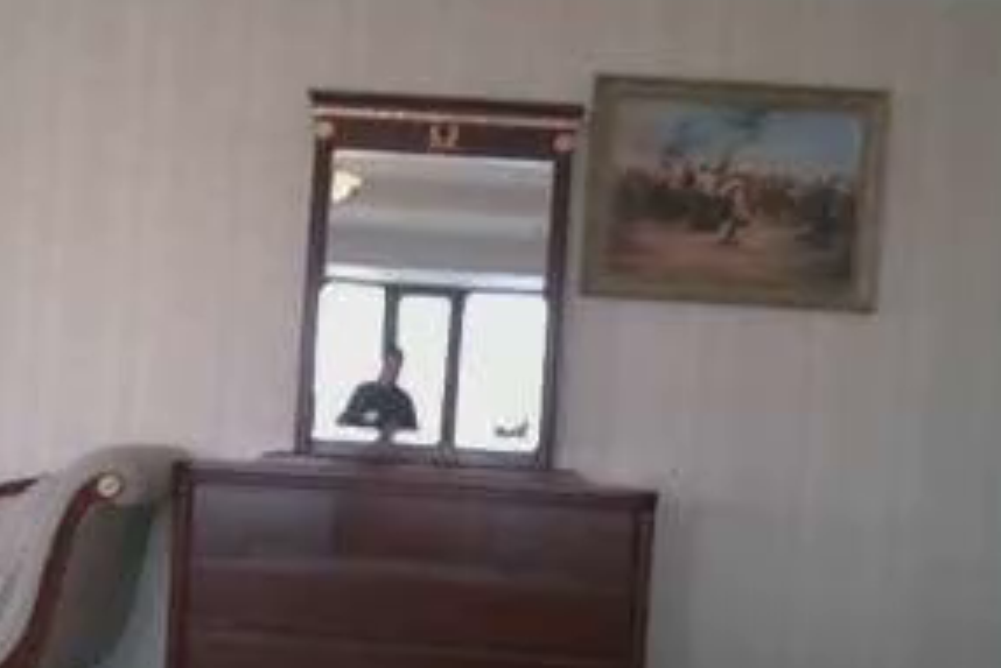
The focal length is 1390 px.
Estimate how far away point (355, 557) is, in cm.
326.5
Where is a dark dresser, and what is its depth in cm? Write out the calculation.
Location: (341, 585)
Opposite edges: (173, 619), (645, 619)
Span in the image = 645 − 173 = 472 px
Actual span ≈ 111.4 cm
Distance from the camera = focal length × actual span / span in the image = 1390 × 111.4 / 472 = 328.1 cm
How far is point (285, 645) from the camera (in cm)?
326.0
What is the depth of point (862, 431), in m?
3.69
